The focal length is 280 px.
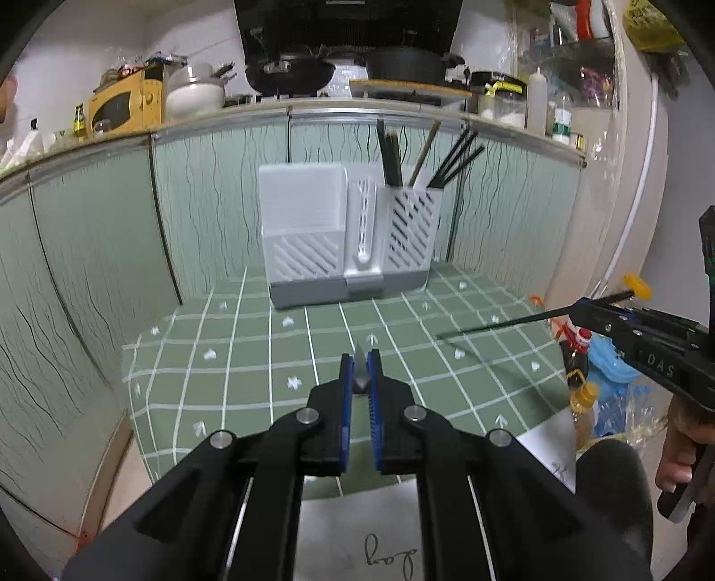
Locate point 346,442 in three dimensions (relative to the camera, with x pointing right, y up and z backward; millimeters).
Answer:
(-3, -40, -68)

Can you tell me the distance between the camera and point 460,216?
0.691m

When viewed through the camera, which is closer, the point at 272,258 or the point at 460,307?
the point at 272,258

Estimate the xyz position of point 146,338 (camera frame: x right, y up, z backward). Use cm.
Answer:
(-28.4, -5.7, -28.8)

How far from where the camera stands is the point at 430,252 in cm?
39.1

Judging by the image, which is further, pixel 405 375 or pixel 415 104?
pixel 415 104

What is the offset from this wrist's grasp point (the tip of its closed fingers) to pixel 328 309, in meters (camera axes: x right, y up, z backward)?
(-0.039, 0.017, -0.245)

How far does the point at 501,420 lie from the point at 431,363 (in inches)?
4.08

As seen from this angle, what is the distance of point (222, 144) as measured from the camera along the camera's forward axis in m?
0.589

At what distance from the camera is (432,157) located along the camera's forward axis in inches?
24.48

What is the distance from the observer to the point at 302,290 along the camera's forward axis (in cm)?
35.9

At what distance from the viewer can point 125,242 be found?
0.549 metres

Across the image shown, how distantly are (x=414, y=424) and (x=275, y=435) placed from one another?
0.038m

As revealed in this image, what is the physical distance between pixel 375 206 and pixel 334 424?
11.90 inches

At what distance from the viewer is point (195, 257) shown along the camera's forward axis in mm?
770

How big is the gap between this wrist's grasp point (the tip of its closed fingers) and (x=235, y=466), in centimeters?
8.1

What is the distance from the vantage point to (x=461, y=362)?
300mm

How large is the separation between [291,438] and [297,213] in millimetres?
303

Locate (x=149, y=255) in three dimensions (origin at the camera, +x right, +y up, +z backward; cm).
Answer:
(-64.4, 12.5, -66.6)

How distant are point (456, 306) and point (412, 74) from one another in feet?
2.541

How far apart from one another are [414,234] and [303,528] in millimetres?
359

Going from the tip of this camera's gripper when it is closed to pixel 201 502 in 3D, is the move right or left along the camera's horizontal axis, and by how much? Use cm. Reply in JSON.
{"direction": "left", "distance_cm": 3.3}

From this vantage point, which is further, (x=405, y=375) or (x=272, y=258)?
(x=272, y=258)

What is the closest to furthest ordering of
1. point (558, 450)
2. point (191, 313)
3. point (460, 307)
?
point (558, 450), point (191, 313), point (460, 307)

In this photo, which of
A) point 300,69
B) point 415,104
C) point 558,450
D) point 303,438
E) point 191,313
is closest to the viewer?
point 303,438

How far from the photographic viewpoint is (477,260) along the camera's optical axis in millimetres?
763

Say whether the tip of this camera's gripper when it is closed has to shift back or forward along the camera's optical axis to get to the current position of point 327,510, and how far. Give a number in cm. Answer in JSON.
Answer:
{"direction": "forward", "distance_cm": 3.1}
